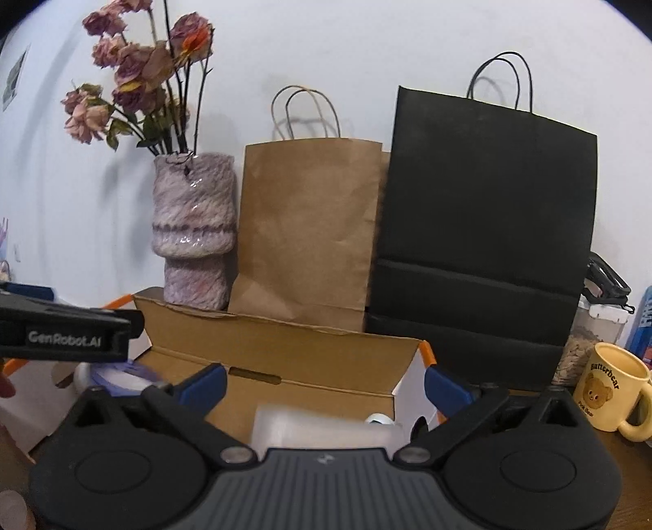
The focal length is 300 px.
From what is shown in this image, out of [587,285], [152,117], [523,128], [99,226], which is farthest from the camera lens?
[99,226]

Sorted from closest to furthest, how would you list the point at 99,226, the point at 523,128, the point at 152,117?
1. the point at 523,128
2. the point at 152,117
3. the point at 99,226

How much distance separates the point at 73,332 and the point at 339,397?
243 millimetres

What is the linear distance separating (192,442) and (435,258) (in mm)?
299

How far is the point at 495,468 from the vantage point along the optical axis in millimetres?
47

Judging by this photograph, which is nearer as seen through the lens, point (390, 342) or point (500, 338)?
point (390, 342)

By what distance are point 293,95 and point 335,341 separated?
349 mm

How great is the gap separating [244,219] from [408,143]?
0.259 m

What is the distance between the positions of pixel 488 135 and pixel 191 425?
0.347m

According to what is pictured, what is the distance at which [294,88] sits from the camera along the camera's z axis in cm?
38.9

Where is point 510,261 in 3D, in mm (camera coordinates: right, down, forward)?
(198, -36, 283)

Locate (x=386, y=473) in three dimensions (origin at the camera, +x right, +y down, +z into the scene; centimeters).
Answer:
(1.1, 3.5, 5.0)

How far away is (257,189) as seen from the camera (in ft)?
1.342

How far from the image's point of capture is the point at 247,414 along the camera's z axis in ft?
0.837

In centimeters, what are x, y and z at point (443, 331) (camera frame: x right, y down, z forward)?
(13.1, 4.2, 32.4)

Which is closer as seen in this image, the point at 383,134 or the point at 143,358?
the point at 143,358

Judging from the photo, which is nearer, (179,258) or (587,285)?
(587,285)

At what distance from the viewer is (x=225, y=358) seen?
31.3 centimetres

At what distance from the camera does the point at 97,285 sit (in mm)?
655

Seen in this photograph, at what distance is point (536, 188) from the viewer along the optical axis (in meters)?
0.253

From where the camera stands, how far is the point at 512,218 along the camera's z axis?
27.2 centimetres

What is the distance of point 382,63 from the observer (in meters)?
0.345

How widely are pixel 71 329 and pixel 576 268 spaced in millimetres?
433
